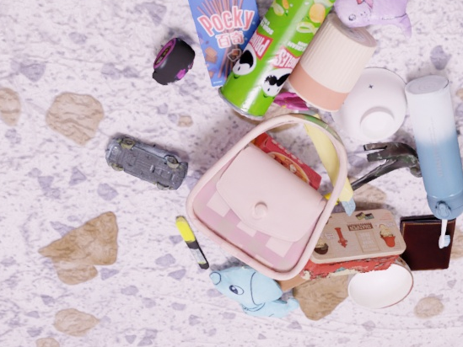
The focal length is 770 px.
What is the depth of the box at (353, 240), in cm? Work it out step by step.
Opposite edges: (305, 263), (405, 249)
Real size ≈ 16.1 cm
Size in pixels = √((405 − 305)² + (263 − 249)²) = 101 px
Depth = focal length × real size ÷ size in pixels = 770 × 16.1 ÷ 101 = 122.7 cm
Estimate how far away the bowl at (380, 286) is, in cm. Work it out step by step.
Opposite edges: (350, 299), (412, 274)
Real size ≈ 11.5 cm
Size in pixels = √((412 − 350)² + (299 − 274)²) = 67 px
Depth = focal length × real size ÷ size in pixels = 770 × 11.5 ÷ 67 = 132.2 cm
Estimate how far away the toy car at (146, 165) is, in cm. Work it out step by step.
Opposite edges: (107, 145), (185, 177)
Real size ≈ 12.4 cm
Size in pixels = √((185 − 107)² + (177 − 145)²) = 84 px
Depth = focal length × real size ÷ size in pixels = 770 × 12.4 ÷ 84 = 113.7 cm
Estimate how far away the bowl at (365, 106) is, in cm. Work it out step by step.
Opposite edges: (398, 74), (352, 142)
Real size ≈ 11.8 cm
Size in pixels = √((398 − 352)² + (142 − 74)²) = 82 px
Depth = focal length × real size ÷ size in pixels = 770 × 11.8 ÷ 82 = 110.8 cm
